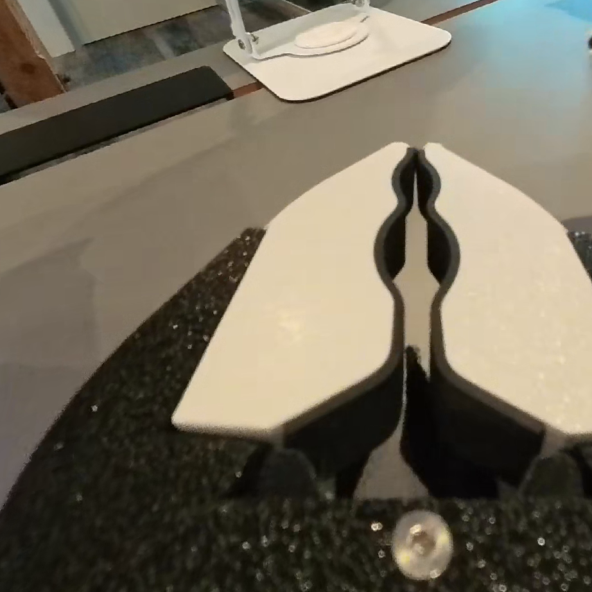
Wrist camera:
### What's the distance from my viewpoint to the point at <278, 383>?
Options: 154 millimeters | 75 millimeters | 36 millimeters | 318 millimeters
75 millimeters

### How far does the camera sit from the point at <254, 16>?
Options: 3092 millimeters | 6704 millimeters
3092 millimeters

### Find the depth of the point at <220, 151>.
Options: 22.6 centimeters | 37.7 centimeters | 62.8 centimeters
37.7 centimeters

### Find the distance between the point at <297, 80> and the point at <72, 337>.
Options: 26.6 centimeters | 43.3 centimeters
26.6 centimeters

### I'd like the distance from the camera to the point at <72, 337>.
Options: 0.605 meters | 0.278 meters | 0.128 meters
0.278 meters

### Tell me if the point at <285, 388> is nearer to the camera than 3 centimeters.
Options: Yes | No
No

